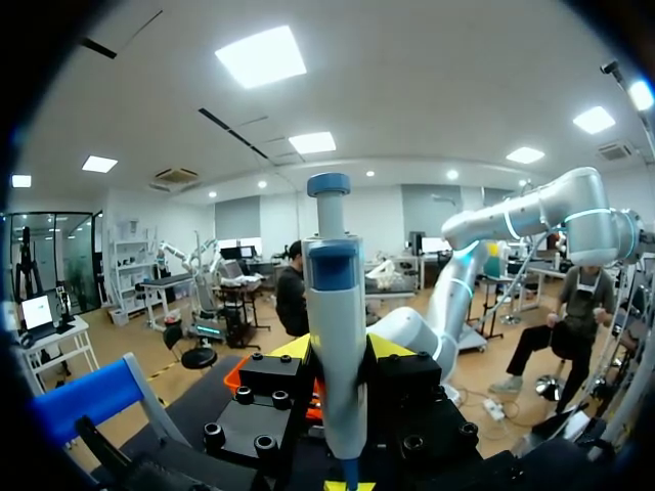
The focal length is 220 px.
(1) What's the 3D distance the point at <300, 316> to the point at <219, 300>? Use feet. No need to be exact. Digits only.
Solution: 6
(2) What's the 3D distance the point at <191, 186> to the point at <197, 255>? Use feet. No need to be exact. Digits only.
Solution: 7
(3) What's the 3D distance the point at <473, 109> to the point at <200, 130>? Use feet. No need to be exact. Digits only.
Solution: 11
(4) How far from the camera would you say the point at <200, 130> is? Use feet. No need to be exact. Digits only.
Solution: 6
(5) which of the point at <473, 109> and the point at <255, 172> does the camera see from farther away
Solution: point at <255, 172>
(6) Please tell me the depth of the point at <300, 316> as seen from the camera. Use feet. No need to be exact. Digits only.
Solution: 6
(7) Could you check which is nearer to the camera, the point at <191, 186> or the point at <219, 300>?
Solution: point at <219, 300>
